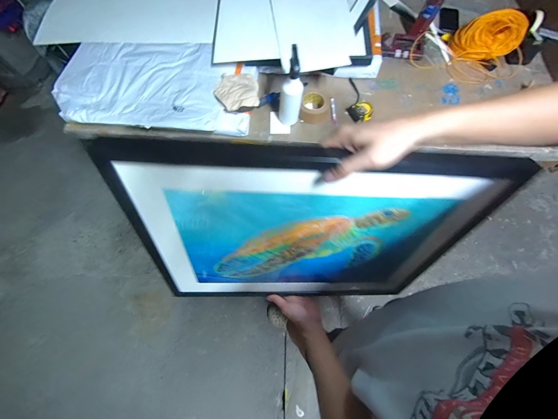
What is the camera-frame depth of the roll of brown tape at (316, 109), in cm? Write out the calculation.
Edge pixels: (314, 91), (314, 124)
Real span parallel to the image plane ≈ 11.5 cm
Apparent span = 124 - 91 = 33 px
Focal length ≈ 240 px
Depth = focal length × real span / apparent span = 240 × 11.5 / 33 = 83.6 cm
